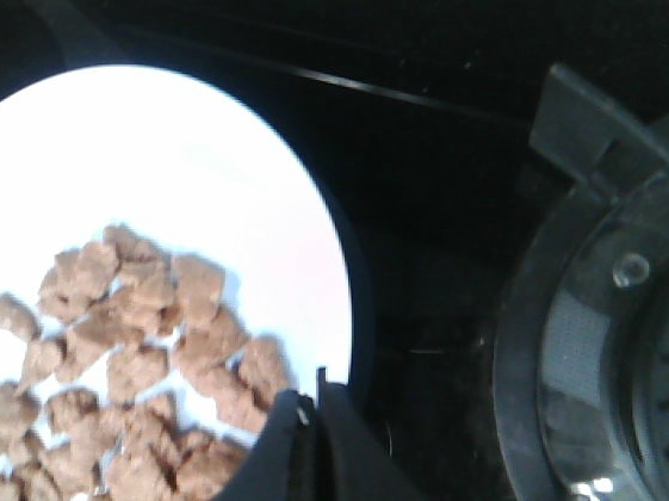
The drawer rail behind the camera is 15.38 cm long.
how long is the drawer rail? 15.38 cm
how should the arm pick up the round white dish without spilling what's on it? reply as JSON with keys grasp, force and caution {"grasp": "pinch the rim", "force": "gentle but firm", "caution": "keep it level and move slowly so the loose pieces don't slide off"}
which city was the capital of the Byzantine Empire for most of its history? Constantinople
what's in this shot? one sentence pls A white plate holding brown, meat-like chunks sits on a glossy black surface, with part of a dark round pot-like item on the right and a black gripper at the bottom edge.
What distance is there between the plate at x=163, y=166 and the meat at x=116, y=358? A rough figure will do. 7 cm.
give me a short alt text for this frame Brown chunks on a white plate
